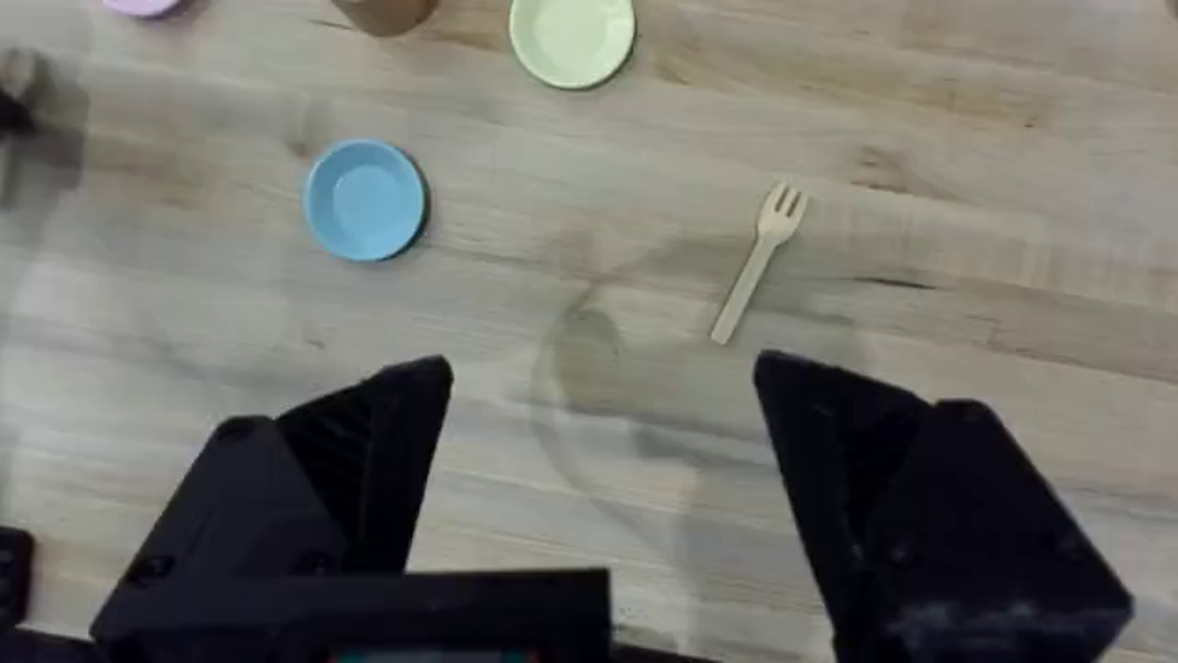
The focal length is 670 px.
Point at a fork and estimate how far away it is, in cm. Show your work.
Position in the image: (783, 210)
Edge pixels: (718, 341), (794, 187)
Size in pixels = sqrt((794 - 718)^2 + (341 - 187)^2) = 172 px
Actual size: about 11.2 cm
Distance from the camera = focal length * actual size / size in pixels = 670 * 11.2 / 172 = 43.6 cm
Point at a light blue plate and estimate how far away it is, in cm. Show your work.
Position in the image: (365, 185)
Edge pixels: (304, 200), (426, 200)
Size in pixels = 426 - 304 = 122 px
Actual size: about 8.0 cm
Distance from the camera = focal length * actual size / size in pixels = 670 * 8.0 / 122 = 43.9 cm
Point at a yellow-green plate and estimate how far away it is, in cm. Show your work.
Position in the image: (571, 34)
Edge pixels: (514, 44), (632, 44)
Size in pixels = 632 - 514 = 118 px
Actual size: about 7.5 cm
Distance from the camera = focal length * actual size / size in pixels = 670 * 7.5 / 118 = 42.6 cm
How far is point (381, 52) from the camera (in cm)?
44.2
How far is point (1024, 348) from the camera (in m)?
0.442
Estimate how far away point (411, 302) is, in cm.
45.3
